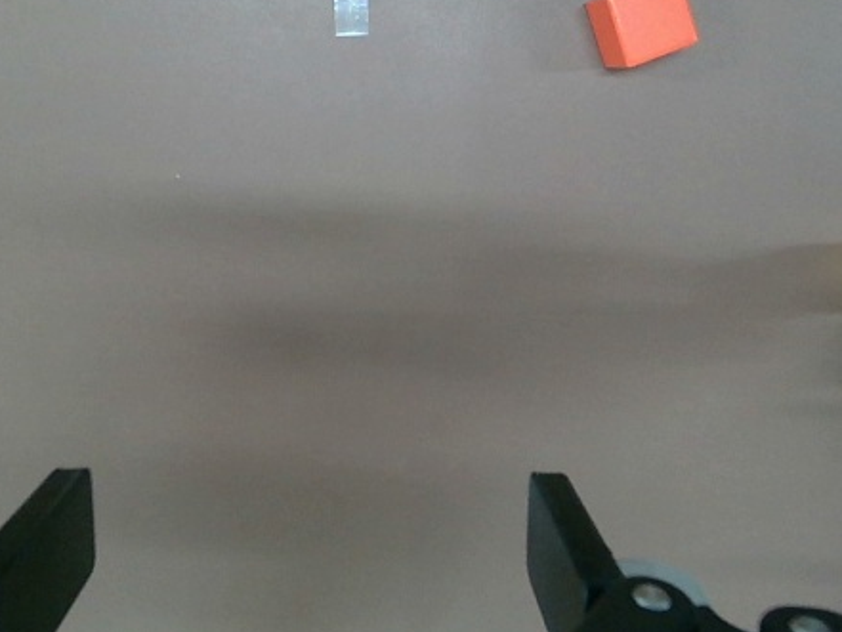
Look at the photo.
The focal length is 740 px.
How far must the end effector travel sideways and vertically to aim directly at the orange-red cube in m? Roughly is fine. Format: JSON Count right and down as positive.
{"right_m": 0.20, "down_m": -0.16}
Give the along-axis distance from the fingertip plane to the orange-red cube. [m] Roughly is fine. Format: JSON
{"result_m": 0.33}
